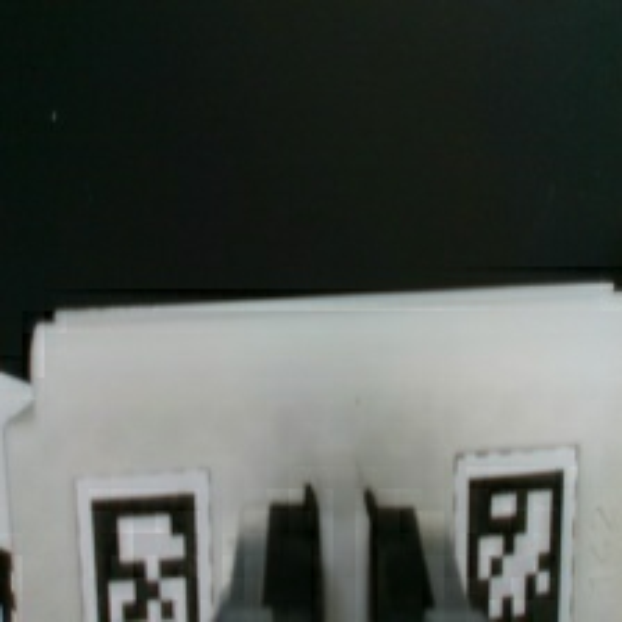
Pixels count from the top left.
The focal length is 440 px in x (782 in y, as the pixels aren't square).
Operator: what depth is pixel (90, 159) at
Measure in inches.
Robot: 6.5in.
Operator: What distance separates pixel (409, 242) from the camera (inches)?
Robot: 5.8in.
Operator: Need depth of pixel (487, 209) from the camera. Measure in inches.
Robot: 5.6in.
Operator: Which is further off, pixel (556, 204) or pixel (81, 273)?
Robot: Pixel (81, 273).
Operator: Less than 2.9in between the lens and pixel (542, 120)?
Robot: No.
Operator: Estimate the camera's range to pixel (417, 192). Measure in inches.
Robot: 5.7in.
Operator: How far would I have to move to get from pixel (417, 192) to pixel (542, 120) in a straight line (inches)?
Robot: 1.5in.
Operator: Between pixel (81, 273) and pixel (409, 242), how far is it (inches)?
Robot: 4.9in.
